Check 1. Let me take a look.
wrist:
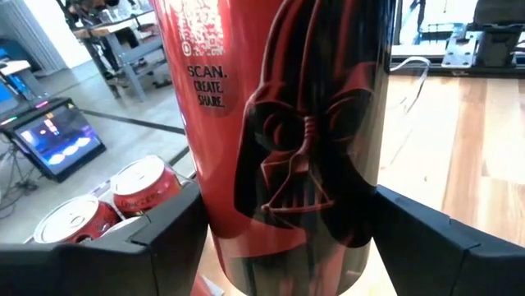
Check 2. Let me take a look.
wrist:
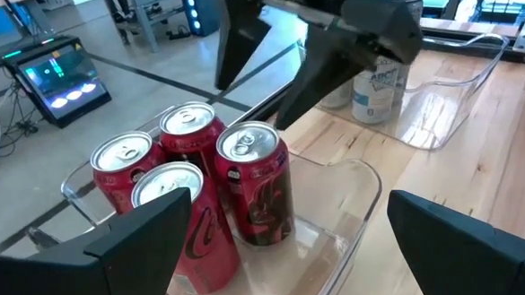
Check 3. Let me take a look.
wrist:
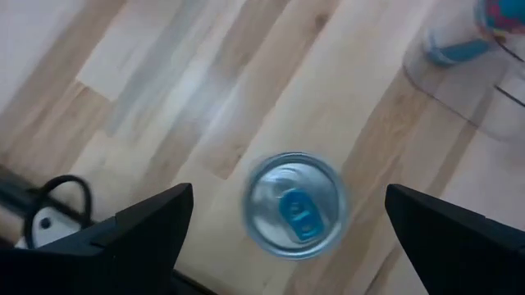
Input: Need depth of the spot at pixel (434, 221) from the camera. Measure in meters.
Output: 0.08 meters
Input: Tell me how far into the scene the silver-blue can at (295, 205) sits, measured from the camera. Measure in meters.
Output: 0.13 meters
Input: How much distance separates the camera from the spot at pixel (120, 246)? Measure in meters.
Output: 0.06 meters
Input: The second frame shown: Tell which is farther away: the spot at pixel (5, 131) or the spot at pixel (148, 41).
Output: the spot at pixel (148, 41)
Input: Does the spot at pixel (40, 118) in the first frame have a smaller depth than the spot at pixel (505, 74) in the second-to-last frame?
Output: nope
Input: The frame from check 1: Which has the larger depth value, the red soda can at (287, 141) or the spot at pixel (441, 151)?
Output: the spot at pixel (441, 151)
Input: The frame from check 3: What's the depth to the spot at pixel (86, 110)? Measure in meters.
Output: 0.25 meters
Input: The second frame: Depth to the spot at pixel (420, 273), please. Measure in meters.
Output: 0.09 meters
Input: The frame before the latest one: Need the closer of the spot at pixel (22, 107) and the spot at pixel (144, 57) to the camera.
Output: the spot at pixel (22, 107)
